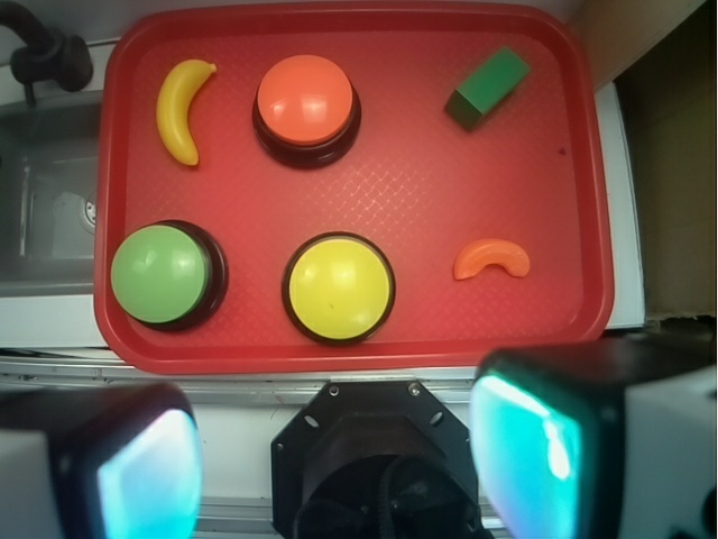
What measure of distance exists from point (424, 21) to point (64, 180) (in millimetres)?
369

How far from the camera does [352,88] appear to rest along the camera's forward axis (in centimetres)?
29.5

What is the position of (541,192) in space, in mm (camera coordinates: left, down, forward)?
(-175, -72, 316)

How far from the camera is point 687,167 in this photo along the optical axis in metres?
0.273

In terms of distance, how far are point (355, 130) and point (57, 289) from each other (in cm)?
31.1

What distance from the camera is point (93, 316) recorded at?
33.0cm

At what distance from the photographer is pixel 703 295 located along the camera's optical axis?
26.7cm

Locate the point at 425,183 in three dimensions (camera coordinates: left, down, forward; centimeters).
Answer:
(-7.3, -7.9, 31.9)

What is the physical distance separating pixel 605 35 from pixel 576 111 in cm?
6.6

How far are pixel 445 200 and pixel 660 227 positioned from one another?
19.3 centimetres

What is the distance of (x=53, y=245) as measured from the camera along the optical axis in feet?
1.102

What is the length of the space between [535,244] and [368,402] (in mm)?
195

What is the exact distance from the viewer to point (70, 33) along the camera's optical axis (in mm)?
324

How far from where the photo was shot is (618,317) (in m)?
0.314

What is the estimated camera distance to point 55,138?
0.341 m

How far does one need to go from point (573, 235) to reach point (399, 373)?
193 millimetres

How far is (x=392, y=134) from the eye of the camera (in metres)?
0.321

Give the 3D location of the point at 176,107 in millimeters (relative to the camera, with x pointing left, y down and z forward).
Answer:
(141, -144, 309)
